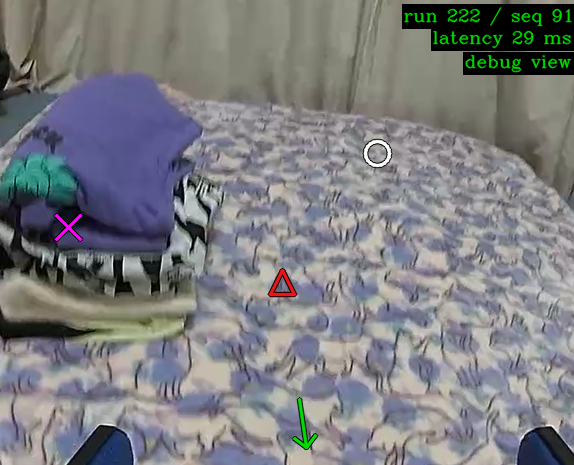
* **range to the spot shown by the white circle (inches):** 45.7
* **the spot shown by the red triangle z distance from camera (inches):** 27.9
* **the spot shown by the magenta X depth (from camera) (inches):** 20.5
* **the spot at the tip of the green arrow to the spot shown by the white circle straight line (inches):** 33.3
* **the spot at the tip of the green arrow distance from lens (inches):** 18.6
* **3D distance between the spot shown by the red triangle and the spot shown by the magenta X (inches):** 13.0
